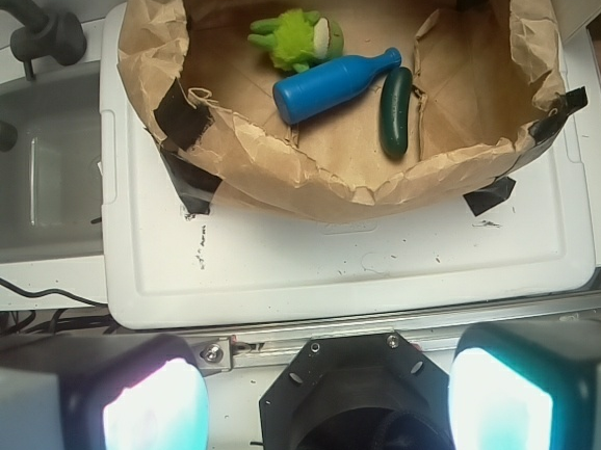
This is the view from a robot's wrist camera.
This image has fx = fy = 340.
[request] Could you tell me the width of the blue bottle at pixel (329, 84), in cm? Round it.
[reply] 3
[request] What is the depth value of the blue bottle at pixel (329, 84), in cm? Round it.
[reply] 26
